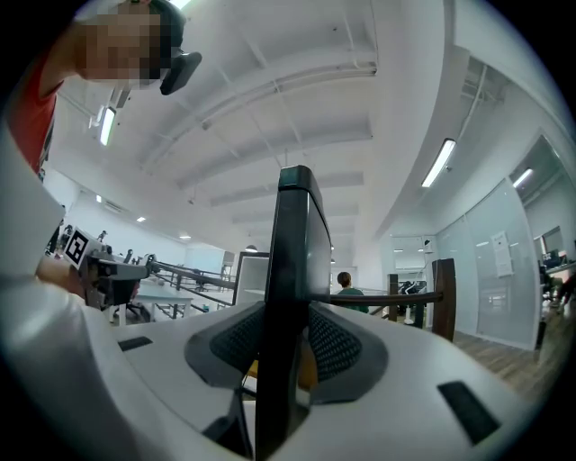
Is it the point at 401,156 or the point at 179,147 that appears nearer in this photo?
the point at 401,156

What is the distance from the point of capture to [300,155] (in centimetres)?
296.7

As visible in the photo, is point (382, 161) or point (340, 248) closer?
point (382, 161)

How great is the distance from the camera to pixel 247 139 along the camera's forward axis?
256.5 centimetres

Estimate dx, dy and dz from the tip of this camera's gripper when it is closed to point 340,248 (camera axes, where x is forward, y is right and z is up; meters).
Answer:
(7.340, 2.965, -0.865)

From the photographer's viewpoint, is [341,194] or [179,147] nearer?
[179,147]

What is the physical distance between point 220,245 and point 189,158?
4.206 meters

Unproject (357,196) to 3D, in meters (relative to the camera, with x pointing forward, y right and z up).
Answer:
(4.184, 2.303, 1.179)

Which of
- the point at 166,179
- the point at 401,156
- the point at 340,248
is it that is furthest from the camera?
the point at 340,248

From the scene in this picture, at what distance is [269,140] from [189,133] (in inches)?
68.44

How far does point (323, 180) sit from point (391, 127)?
8.597ft

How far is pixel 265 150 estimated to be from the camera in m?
2.868

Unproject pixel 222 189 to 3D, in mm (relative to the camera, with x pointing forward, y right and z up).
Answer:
(4591, -2425, 1561)

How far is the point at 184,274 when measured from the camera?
5.493ft

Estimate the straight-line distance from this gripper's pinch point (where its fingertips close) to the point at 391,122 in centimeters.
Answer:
220.7

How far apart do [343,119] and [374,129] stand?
0.599 meters

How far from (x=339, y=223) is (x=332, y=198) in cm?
172.6

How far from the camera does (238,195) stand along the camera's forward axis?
15.904 ft

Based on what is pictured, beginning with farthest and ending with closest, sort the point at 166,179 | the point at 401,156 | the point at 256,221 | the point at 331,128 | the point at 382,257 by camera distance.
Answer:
the point at 256,221
the point at 166,179
the point at 382,257
the point at 331,128
the point at 401,156

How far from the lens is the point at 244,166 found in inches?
123.61

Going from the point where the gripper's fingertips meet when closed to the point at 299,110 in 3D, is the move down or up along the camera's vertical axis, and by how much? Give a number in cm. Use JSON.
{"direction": "up", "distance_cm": 221.5}

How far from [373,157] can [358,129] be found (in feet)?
2.070

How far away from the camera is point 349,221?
5520mm

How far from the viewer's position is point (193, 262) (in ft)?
21.211

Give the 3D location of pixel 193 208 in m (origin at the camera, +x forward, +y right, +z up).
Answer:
(5.198, -4.190, 1.032)

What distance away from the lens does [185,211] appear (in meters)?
5.019

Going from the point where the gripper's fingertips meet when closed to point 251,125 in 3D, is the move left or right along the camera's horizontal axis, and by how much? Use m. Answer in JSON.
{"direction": "left", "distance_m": 0.729}
